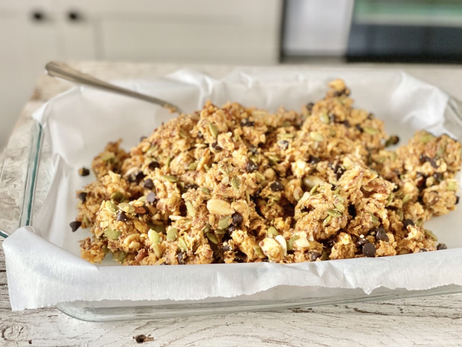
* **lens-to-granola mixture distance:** 18 inches
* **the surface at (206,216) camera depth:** 16 inches
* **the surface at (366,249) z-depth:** 16 inches
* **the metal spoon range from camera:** 20 inches
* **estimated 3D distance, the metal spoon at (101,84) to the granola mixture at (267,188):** 6 inches
